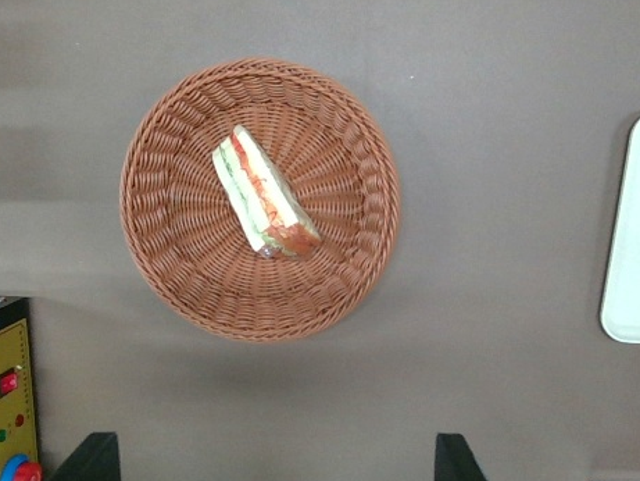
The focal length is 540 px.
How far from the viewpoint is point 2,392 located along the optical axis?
1.926 ft

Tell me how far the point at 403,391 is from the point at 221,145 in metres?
0.36

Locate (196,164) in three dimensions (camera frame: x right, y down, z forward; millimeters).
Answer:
(-137, -83, 604)

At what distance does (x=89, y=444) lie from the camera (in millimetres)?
136

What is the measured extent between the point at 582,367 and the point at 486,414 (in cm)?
12.7

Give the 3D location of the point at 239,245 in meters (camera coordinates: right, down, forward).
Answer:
(-0.092, 0.006, 0.616)

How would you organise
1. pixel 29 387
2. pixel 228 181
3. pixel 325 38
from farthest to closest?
pixel 29 387 > pixel 325 38 > pixel 228 181

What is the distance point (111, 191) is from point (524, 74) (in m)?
0.48

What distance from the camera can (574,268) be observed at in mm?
616

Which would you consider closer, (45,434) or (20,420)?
(20,420)

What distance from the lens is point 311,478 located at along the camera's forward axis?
26.25 inches

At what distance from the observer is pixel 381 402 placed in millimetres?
649

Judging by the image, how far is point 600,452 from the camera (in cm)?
64.8

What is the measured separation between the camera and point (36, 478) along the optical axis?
0.64m

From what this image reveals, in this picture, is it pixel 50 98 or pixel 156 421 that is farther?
pixel 156 421

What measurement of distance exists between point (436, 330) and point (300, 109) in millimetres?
297

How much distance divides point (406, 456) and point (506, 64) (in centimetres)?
47.3

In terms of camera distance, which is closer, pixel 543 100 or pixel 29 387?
pixel 543 100

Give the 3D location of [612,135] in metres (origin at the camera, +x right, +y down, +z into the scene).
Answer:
(0.321, -0.114, 0.593)

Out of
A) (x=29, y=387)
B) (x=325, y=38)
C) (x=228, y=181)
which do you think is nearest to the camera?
(x=228, y=181)

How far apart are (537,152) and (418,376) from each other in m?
0.29

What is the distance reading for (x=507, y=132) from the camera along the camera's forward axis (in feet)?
1.96

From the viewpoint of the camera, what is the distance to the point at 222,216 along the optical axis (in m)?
0.61
